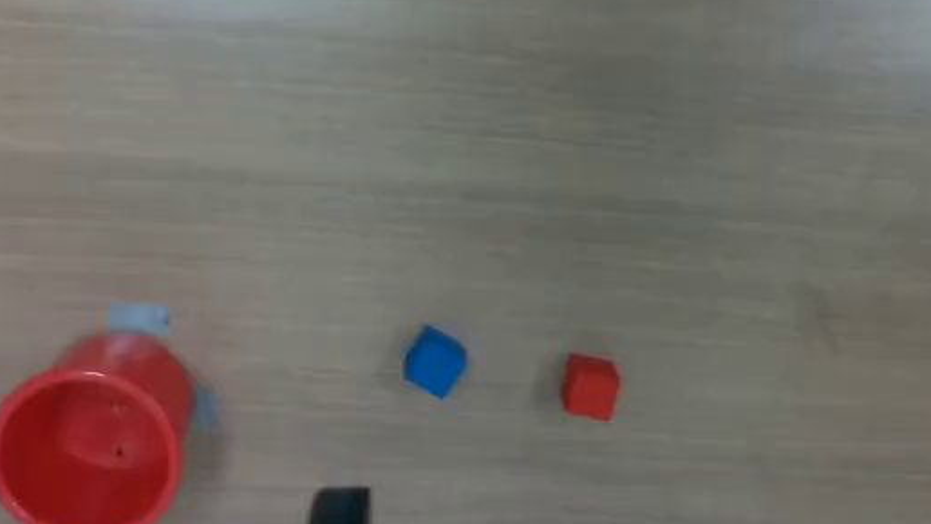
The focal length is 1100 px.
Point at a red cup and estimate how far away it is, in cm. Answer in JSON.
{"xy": [84, 456], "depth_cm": 61.9}
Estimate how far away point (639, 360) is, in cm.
63.0
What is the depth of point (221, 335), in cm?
61.6
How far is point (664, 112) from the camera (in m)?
0.602
